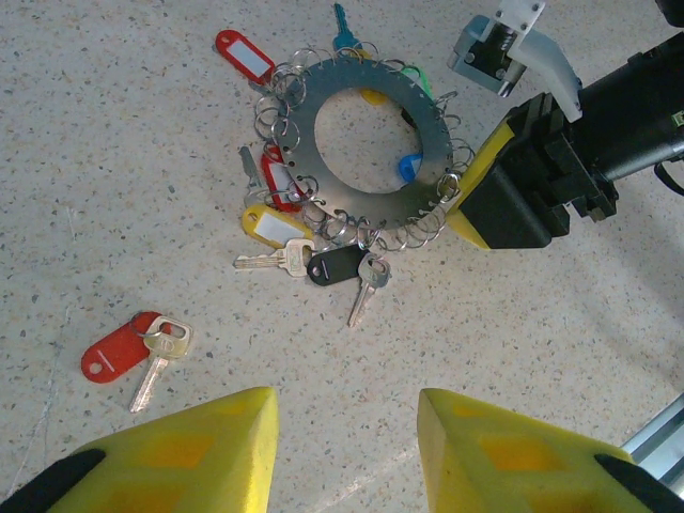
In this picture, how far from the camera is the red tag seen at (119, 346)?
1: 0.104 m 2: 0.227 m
2
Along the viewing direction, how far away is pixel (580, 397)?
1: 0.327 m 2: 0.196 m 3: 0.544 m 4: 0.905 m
1
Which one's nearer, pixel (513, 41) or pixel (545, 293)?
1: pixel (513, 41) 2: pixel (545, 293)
1
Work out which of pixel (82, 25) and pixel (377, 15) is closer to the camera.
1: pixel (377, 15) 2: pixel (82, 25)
2
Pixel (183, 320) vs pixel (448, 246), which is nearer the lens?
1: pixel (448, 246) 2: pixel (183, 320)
2
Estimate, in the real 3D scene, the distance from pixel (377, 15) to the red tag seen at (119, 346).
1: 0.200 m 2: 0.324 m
2
